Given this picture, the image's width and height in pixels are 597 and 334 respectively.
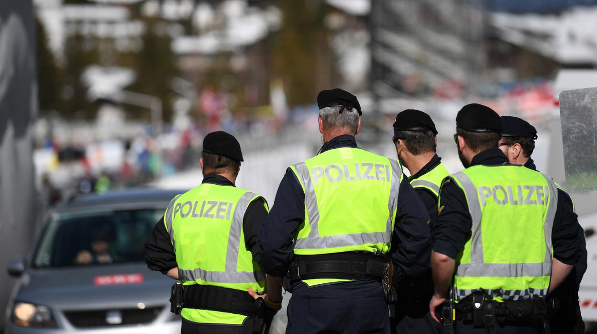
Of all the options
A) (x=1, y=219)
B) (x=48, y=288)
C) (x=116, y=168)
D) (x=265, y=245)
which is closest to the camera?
(x=265, y=245)

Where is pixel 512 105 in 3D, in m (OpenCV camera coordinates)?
(5.58, -1.59, 43.34)

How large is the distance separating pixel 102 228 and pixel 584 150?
25.5ft

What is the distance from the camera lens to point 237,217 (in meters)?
8.67

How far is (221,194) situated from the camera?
8805mm

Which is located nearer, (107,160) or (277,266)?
(277,266)

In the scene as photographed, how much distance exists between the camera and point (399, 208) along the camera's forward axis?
329 inches

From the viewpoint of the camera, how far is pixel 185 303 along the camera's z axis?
8.87 meters

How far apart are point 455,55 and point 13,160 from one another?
2961 cm

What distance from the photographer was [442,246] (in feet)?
26.0

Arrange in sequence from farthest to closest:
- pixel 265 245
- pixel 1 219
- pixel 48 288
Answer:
pixel 1 219 > pixel 48 288 > pixel 265 245

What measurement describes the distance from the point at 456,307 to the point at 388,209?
23.2 inches

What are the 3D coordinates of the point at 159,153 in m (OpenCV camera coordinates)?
(-5.16, -0.49, 61.78)

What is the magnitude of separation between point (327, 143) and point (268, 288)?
833 mm

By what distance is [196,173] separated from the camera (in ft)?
166

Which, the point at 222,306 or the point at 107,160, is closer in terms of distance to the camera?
the point at 222,306

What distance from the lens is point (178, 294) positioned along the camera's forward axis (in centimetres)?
893

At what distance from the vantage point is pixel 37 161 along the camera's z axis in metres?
69.7

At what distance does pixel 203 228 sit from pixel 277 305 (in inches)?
22.7

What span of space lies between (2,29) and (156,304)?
21.6 ft

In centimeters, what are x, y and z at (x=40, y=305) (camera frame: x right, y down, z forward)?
(-197, 106, 1270)

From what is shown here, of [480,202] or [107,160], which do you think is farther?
[107,160]

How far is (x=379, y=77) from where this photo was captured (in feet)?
117
